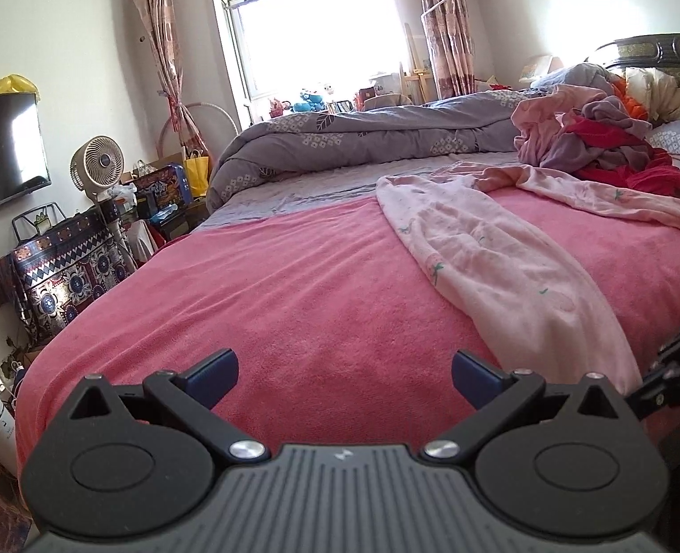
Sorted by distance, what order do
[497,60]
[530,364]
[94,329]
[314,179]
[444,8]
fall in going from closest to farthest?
[530,364] → [94,329] → [314,179] → [444,8] → [497,60]

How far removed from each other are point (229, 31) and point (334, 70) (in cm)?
114.0

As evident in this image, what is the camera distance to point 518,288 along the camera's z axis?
0.698 feet

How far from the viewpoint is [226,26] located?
2323mm

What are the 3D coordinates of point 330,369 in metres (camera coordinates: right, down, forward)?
(-0.006, 0.056, 0.196)

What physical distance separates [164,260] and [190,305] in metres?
0.24

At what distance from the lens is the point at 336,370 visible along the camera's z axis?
0.19m

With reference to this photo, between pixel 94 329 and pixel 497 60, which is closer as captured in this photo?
pixel 94 329

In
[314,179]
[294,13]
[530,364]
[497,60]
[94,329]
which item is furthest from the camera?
[294,13]

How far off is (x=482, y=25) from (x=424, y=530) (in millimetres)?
3197

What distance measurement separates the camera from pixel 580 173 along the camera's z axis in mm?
548

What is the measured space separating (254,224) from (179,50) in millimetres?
2617

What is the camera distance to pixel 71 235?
1.09 metres

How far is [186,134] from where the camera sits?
7.600 feet

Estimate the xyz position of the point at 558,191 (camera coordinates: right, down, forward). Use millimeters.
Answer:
(341, -131, 424)

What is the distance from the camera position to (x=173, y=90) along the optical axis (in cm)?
213.7

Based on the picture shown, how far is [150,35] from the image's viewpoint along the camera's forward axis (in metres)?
1.84

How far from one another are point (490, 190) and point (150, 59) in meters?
2.96

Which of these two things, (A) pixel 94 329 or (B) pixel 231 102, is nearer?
(A) pixel 94 329

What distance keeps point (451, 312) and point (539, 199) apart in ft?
1.15

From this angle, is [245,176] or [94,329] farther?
[245,176]

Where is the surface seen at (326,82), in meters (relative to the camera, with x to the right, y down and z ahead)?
(-0.138, -1.889, 2.859)

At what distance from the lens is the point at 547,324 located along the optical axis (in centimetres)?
17.4
